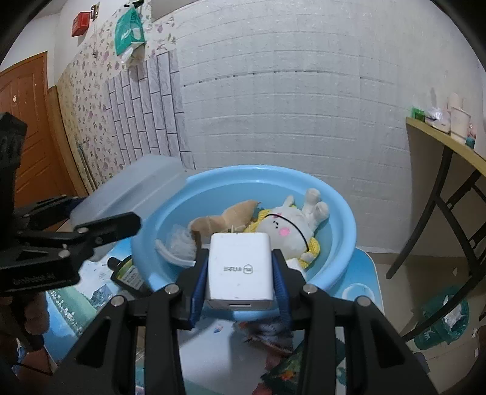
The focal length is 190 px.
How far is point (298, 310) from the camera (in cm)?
6.8
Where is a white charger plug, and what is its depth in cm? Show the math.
Location: (240, 272)
Opposite edges: (207, 271), (272, 271)
Size in pixels = 272 - 207 = 65 px
True size ≈ 3.5 cm
Distance = focal length × true size / size in pixels = 190 × 3.5 / 65 = 10.2 cm
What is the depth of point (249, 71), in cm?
53.7
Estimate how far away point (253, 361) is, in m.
0.140
